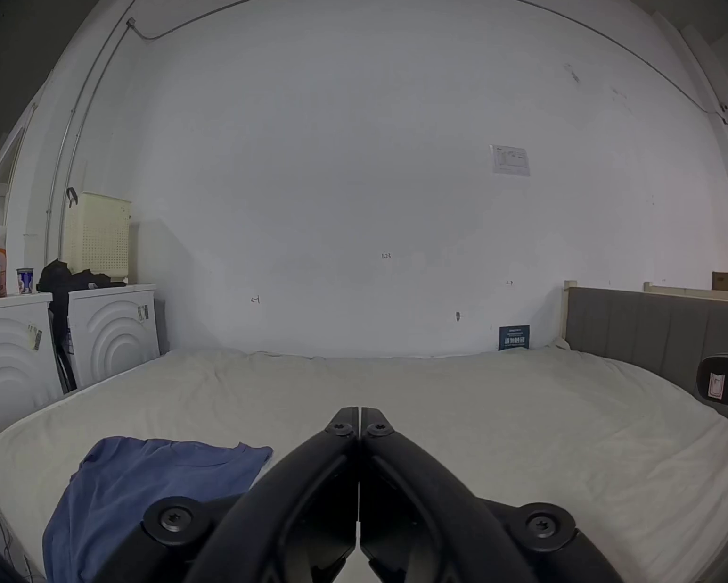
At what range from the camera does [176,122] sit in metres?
1.232

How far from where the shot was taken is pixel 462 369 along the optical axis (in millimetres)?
978

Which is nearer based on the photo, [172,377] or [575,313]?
[172,377]

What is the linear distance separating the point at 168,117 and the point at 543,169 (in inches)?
92.48

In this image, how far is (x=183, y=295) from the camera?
1290mm

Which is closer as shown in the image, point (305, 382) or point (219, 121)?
point (305, 382)

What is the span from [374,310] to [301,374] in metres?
0.455

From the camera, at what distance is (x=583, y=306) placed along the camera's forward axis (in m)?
0.966

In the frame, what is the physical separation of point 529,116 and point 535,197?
0.520 metres

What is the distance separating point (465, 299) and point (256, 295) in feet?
3.350

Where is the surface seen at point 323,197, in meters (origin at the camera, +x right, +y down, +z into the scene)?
(-0.193, -0.450, 1.224)

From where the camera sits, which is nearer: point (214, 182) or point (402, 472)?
point (402, 472)

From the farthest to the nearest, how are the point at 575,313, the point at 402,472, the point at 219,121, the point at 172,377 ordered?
the point at 219,121 → the point at 575,313 → the point at 172,377 → the point at 402,472

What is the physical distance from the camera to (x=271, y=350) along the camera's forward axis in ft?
4.179

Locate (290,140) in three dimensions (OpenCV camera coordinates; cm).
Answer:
(-38.1, -77.7, 121.2)

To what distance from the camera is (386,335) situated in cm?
124.3

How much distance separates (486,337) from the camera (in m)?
1.222

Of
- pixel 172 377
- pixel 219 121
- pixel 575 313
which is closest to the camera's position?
pixel 172 377

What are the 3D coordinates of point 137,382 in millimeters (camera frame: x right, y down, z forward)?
(-795, 322, 688)

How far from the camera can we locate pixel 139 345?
3.372 ft

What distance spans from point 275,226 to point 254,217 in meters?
0.128

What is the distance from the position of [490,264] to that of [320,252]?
2.679ft

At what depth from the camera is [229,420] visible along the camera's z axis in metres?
0.578
